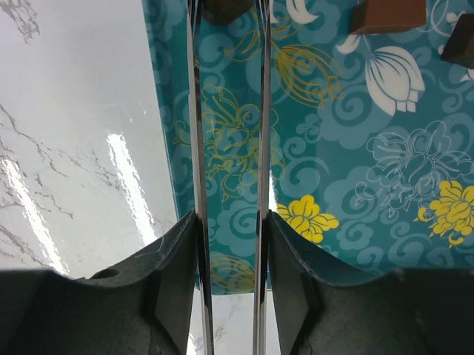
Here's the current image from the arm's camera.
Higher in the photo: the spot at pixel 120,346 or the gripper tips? The gripper tips are higher in the photo.
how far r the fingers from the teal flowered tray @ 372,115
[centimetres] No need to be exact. Estimated at 12 centimetres.
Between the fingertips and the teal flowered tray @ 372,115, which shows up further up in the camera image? The teal flowered tray @ 372,115 is further up in the camera image.
